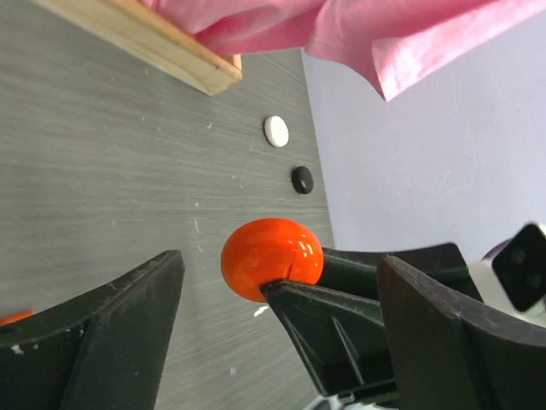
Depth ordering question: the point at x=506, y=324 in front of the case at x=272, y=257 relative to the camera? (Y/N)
Y
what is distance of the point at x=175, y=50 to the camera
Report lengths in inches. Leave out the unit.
16.2
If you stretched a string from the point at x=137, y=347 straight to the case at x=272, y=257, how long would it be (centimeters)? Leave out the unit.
7.8
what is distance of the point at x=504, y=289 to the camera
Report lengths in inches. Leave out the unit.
8.9
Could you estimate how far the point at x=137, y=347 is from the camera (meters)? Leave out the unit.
0.105
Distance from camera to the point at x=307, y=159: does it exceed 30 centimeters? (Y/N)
Y
